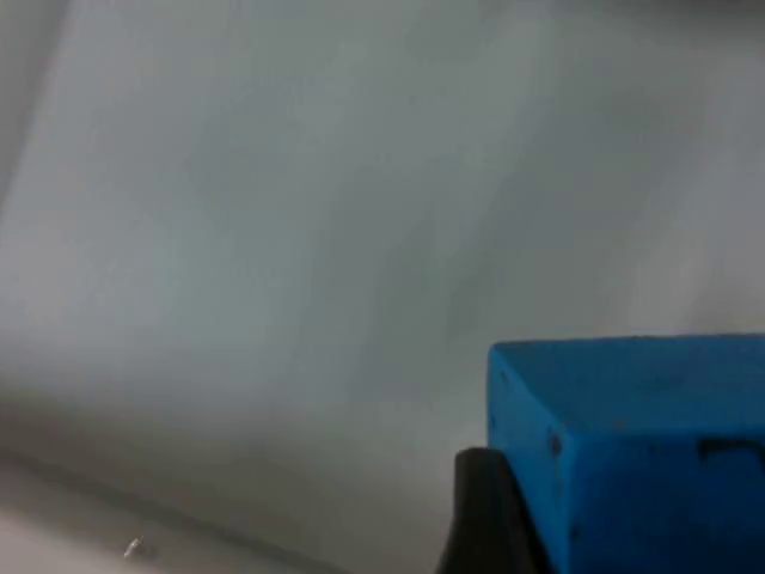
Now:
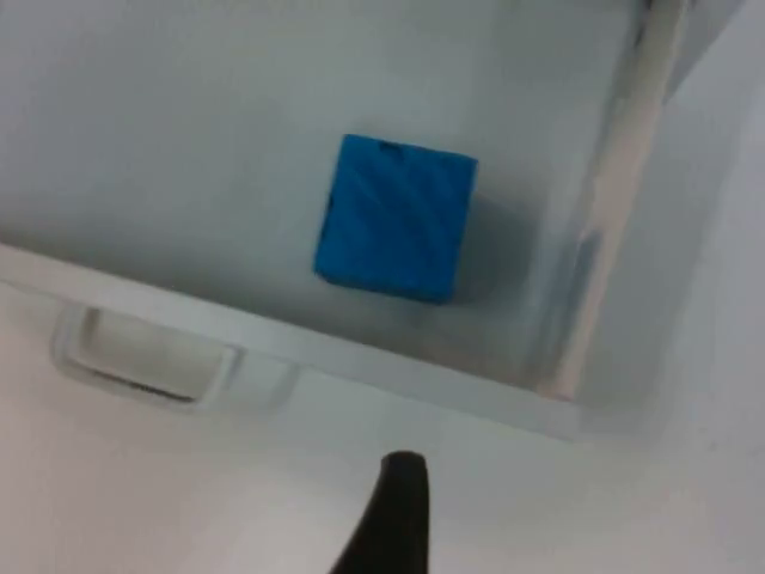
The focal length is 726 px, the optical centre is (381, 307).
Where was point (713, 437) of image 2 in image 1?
out of view
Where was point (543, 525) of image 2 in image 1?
out of view
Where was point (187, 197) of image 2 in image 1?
[311, 349]
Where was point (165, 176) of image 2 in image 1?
[282, 317]
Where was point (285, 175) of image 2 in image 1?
[447, 320]
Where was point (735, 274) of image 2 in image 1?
out of view
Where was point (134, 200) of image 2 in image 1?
[239, 350]
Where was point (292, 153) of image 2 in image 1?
[457, 288]
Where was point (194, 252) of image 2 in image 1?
[320, 430]
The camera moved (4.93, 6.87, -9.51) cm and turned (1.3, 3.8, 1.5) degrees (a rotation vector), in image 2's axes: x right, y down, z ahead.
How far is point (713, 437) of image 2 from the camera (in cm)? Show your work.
Match in image 1: out of view, so can't triangulate
Depth ≈ 30.0 cm
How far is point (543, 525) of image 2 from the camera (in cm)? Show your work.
Match in image 1: out of view, so can't triangulate
Depth ≈ 29.4 cm
